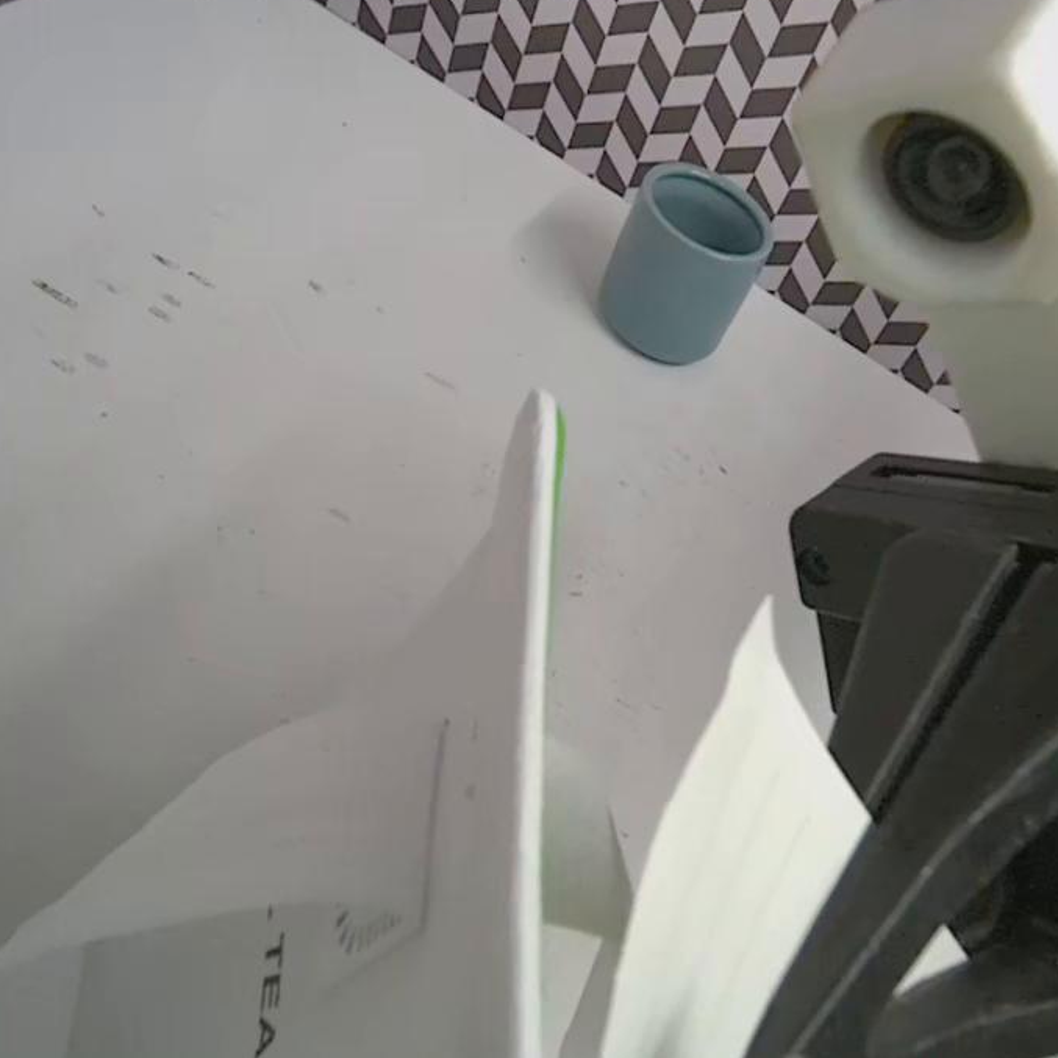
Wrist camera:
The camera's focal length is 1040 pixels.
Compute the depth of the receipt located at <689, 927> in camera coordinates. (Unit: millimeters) 116
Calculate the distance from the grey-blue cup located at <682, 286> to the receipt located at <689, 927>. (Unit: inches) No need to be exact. 18
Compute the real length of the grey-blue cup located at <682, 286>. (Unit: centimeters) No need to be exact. 10
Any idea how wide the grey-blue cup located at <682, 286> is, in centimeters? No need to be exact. 7
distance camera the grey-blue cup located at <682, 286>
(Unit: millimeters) 536
